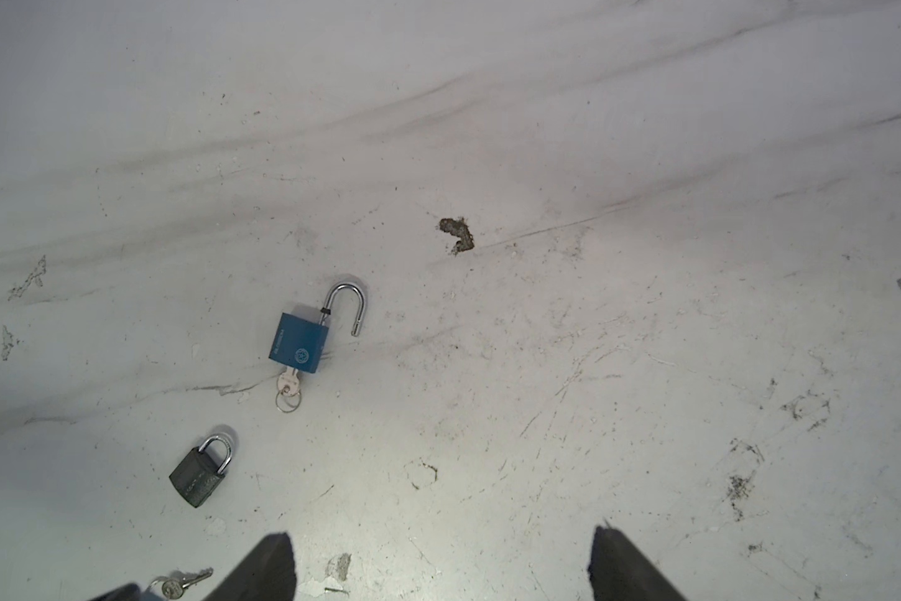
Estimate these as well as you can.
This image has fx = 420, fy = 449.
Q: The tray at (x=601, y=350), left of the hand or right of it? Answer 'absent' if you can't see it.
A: absent
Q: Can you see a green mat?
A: No.
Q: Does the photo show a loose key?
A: Yes.
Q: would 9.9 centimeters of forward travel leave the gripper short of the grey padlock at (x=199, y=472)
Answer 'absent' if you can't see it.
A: Yes.
